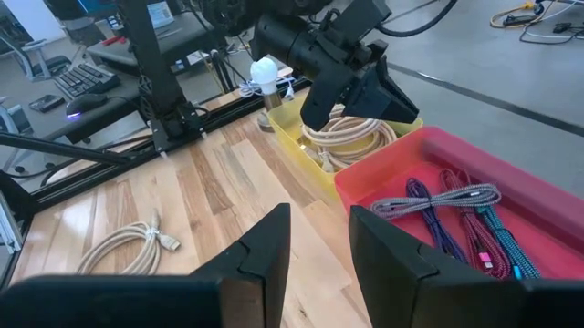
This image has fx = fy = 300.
fingertip plane to the red tray located at <540, 212>	0.21 metres
the red tray located at <540, 212> lateral displacement	0.28 metres to the right
